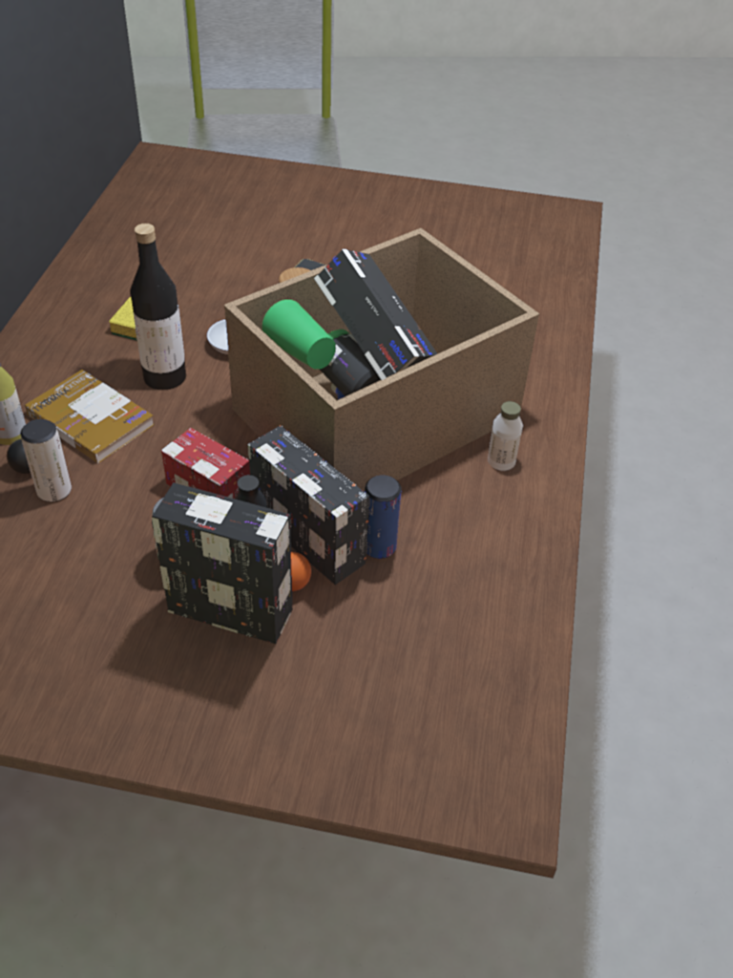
Tell me how far into the scene the can near <46, 459> sits, measured from the camera. No need to be exact.
approximately 1.5 m
Checking: how far is the box near <203, 464> from the can near <46, 459>? No need to be exact.
approximately 0.2 m
Please compute the straight-line distance between the point at <211, 712> and the point at <287, 562>. No need to be exact.
approximately 0.2 m
From the camera's point of view, is the bottle near <505, 437> more than 2 m away? Answer yes or no.
no
What is the depth value of the box near <203, 464>? No need to be exact.
approximately 1.6 m
What is the depth value of the point at <287, 562>? No need to be exact.
approximately 1.4 m
From the camera, how far is the point at <210, 455>? No need to be exact.
approximately 1.6 m
Need the farther of the point at <280, 860> and the point at <407, 821> from the camera.
the point at <280, 860>
